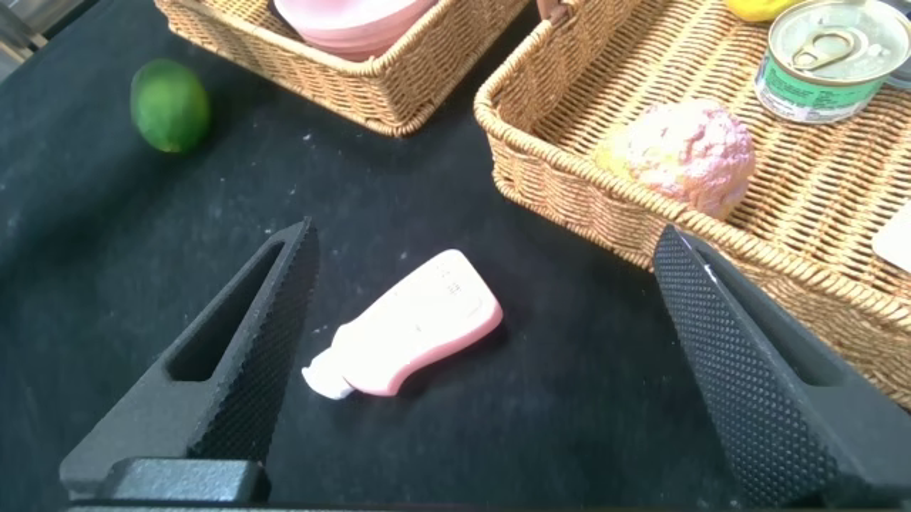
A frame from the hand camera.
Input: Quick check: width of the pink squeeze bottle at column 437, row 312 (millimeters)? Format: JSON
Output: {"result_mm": 45}
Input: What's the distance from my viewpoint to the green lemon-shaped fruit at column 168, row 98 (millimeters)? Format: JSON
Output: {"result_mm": 383}
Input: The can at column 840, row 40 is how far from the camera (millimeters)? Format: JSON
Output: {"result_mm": 252}
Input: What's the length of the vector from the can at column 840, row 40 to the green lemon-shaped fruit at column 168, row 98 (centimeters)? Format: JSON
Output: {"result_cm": 46.9}
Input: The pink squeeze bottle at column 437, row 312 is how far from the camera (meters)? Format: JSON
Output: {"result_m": 0.255}
